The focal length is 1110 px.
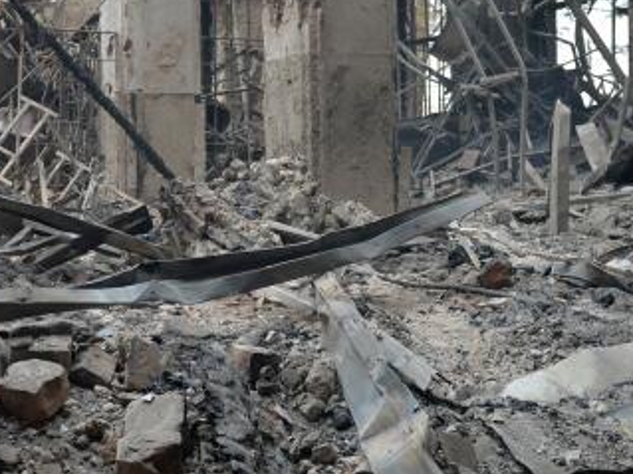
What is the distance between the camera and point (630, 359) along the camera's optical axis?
4167 mm

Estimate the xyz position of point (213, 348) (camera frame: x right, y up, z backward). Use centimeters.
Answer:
(-38, -40, -398)

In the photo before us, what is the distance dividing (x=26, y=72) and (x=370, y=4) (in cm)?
550

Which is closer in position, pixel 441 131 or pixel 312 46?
pixel 312 46

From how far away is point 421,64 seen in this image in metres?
13.5

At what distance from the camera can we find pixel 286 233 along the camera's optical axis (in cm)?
607

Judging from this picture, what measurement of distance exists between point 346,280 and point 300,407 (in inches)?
61.4

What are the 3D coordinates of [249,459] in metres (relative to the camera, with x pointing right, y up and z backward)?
(-0.20, -0.65, -3.25)

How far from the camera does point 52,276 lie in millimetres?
5681

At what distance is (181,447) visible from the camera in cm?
328

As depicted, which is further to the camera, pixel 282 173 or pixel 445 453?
pixel 282 173

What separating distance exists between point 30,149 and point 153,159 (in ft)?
7.28

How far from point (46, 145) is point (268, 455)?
8014mm

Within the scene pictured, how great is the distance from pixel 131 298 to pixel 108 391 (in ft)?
2.62

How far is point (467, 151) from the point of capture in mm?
12906

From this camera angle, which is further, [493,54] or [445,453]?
[493,54]

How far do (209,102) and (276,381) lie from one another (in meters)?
10.5

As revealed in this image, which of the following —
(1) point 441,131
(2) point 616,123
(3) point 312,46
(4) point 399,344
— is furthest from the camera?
(1) point 441,131

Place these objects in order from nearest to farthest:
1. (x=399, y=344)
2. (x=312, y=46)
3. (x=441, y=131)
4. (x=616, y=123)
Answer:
(x=399, y=344) < (x=312, y=46) < (x=616, y=123) < (x=441, y=131)

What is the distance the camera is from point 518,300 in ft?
16.5

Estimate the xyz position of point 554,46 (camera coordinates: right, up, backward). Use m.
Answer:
(2.93, 2.38, -14.04)

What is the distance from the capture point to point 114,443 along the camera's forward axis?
3.39 metres

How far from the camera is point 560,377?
161 inches
